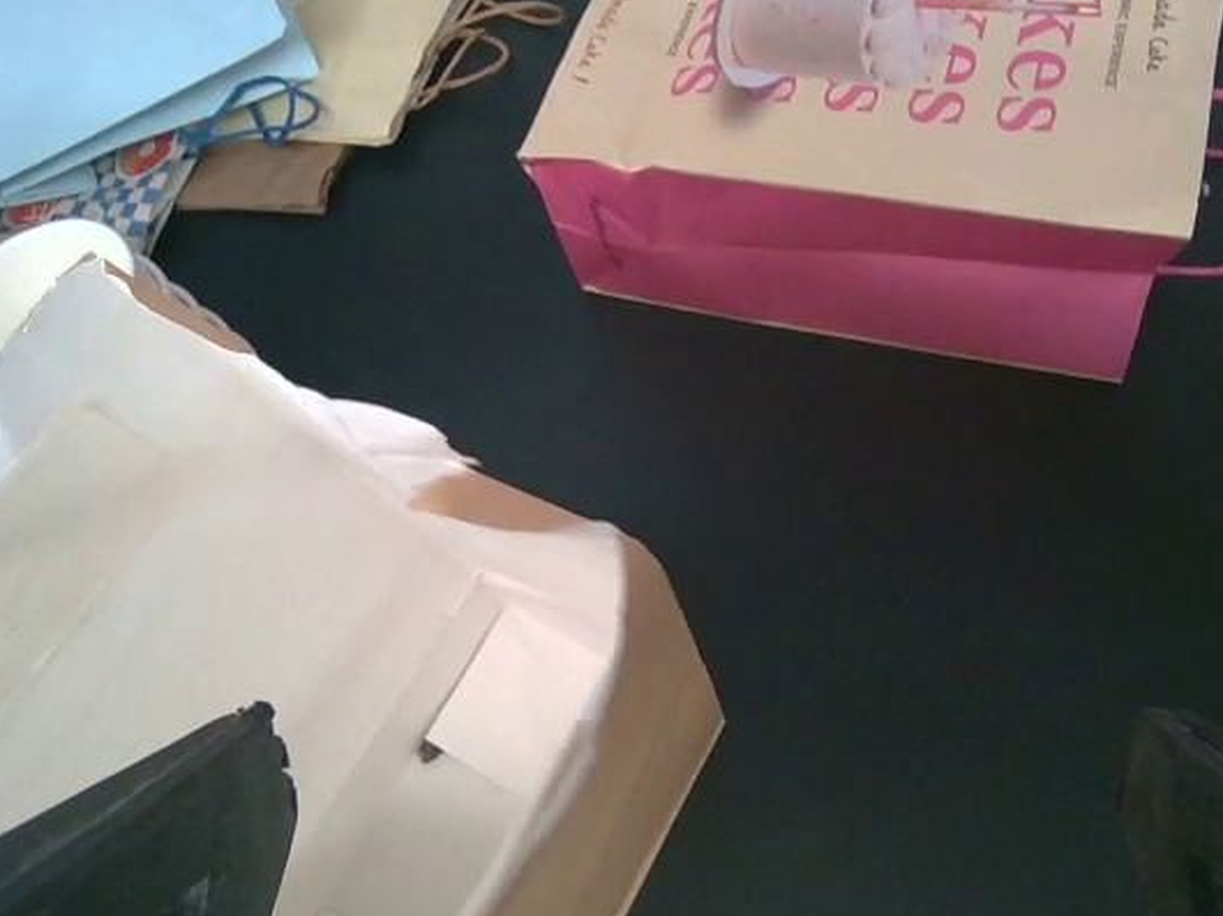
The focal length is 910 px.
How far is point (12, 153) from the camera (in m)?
0.551
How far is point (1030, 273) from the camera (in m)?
0.372
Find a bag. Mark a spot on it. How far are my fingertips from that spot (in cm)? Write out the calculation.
Where the fingertips would meet: pixel (704, 760), depth ≈ 9.6 cm
Bag: pixel (889, 118), depth ≈ 36.0 cm
Ahead = object depth - fingertip depth = 36.0 - 9.6 = 26.4 cm
Right of the fingertips ≈ 8.2 cm
Down from the fingertips ≈ -16.4 cm
Straight-line distance = √(ahead² + right² + down²) = √(26.4² + 8.2² + (-16.4)²) = 32.1 cm
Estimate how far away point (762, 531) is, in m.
0.410
